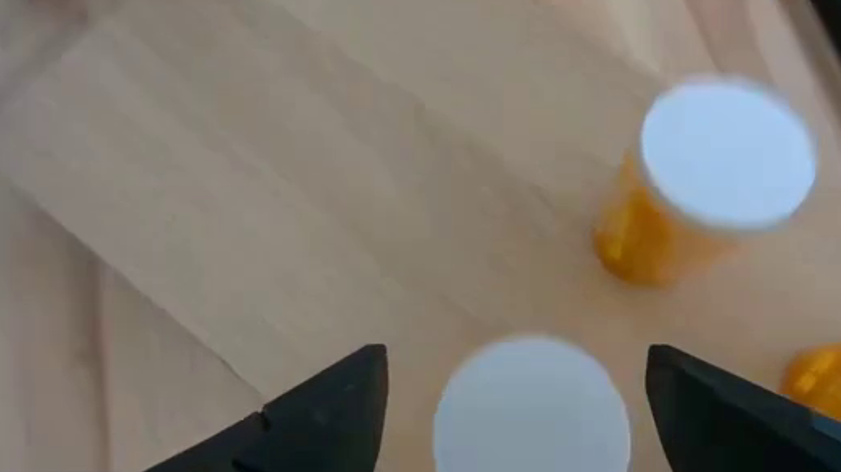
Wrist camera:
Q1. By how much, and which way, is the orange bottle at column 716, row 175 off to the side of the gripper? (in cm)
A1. right: 5.2

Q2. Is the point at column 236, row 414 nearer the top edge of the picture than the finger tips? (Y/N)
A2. N

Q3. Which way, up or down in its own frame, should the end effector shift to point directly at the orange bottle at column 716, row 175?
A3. up

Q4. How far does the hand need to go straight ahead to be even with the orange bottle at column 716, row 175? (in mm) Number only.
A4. 39

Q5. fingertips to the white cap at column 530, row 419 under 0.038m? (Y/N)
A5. Y

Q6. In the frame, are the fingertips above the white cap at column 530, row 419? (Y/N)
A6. Y

